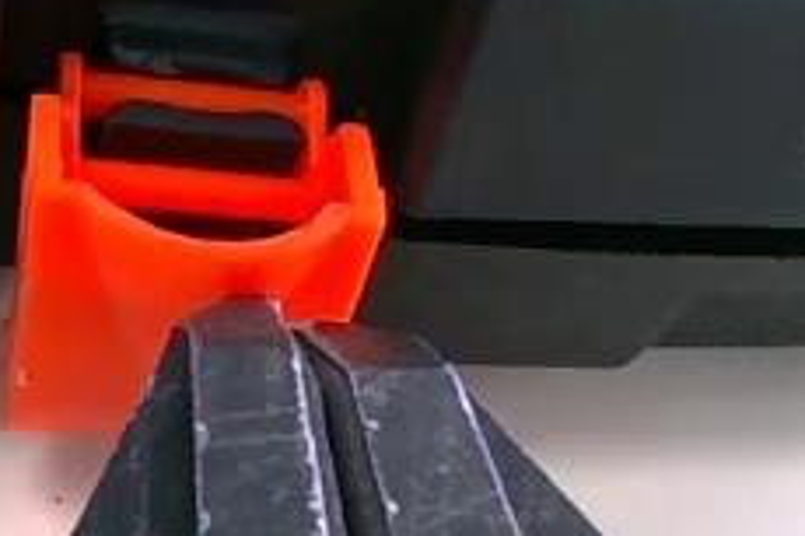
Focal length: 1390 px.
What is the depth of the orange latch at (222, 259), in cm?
11.3
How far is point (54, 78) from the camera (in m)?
0.12
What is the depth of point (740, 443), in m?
0.16
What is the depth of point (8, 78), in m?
0.12
